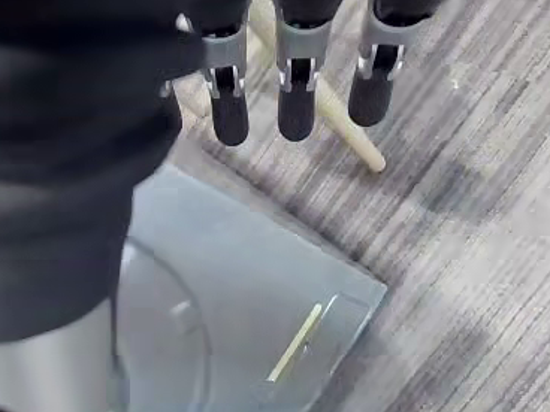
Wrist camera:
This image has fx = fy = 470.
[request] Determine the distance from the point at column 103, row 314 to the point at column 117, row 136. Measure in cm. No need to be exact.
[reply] Estimated: 3 cm.
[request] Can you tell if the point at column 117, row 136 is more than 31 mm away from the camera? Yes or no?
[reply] Yes.
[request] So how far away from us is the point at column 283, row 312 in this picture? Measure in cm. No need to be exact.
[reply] Looks like 40 cm.
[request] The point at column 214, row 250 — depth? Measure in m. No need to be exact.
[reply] Close to 0.32 m.
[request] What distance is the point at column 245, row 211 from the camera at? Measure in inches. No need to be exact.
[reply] That's 13 in.
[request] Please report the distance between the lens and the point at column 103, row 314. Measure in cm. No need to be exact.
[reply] I'd say 7 cm.
